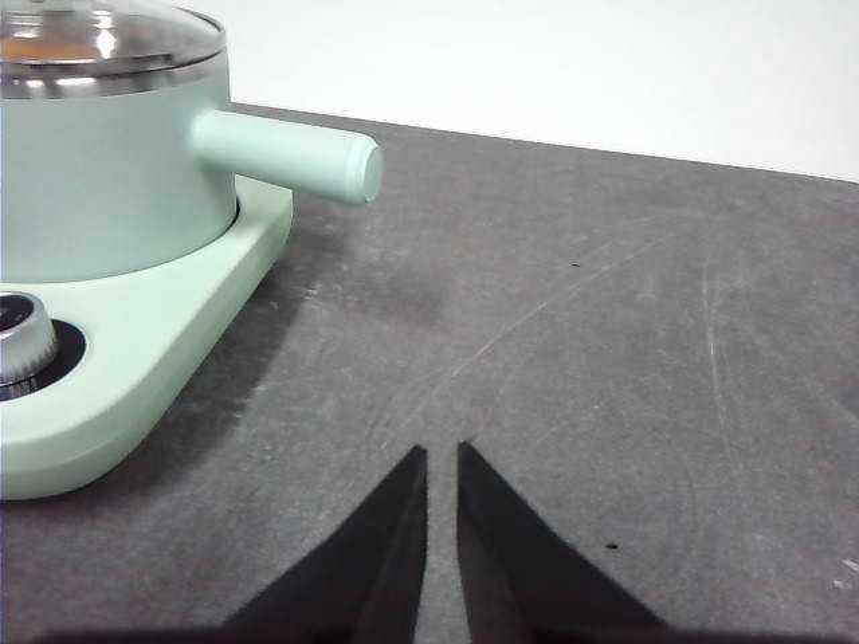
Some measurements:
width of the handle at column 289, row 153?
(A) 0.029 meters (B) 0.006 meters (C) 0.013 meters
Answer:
(A)
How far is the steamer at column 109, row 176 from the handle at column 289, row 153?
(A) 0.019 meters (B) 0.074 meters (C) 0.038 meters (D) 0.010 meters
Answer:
(B)
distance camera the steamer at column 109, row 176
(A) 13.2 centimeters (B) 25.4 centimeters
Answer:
(B)
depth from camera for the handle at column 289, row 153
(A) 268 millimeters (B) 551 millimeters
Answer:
(A)
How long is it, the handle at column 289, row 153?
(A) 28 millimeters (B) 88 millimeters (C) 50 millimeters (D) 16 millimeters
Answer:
(B)
